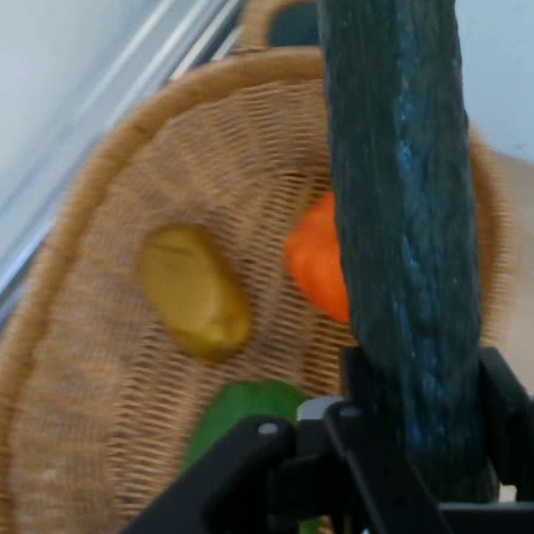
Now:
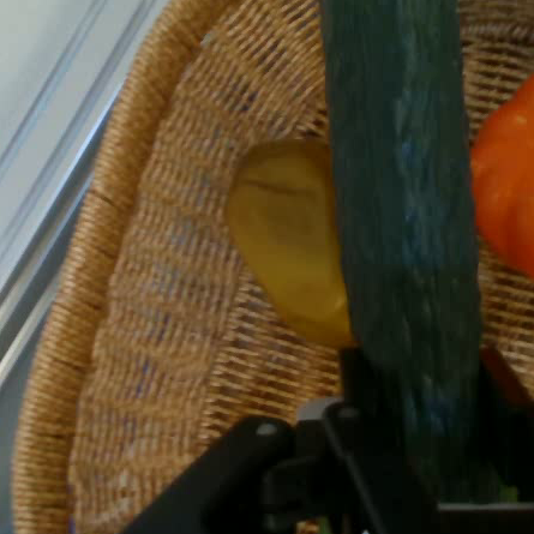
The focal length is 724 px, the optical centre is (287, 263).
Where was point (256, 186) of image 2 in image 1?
[154, 246]
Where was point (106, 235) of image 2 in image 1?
[53, 274]
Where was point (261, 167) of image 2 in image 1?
[158, 234]
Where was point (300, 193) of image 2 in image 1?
[180, 249]
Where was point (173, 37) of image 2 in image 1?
[109, 155]
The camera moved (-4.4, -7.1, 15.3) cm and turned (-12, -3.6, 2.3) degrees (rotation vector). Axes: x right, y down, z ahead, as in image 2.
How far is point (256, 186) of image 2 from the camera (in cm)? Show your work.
Match in image 1: (154, 246)
Lens distortion: small
Without the rotation = (154, 246) rotated by (12, 3.6, -2.3) degrees = (194, 97)
Shift in y = 97 - 186 = -89 px
Pixels from centre = 97 - 263 = -166 px
Depth = (focal length * move down - pixels from centre * move ahead) / shift = (724 * (-7.1) - (-166) * 15.3) / (-89) = (-5140.4 - (-2539.8)) / (-89) = -2600.6 / (-89) = 29.2 cm
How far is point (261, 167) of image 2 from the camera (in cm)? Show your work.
Match in image 1: (158, 234)
Lens distortion: small
Without the rotation = (158, 234) rotated by (12, 3.6, -2.3) degrees = (197, 84)
Shift in y = 84 - 167 = -83 px
Pixels from centre = 84 - 263 = -179 px
Depth = (focal length * move down - pixels from centre * move ahead) / shift = (724 * (-7.1) - (-179) * 15.3) / (-83) = (-5140.4 - (-2738.7)) / (-83) = -2401.7 / (-83) = 28.9 cm
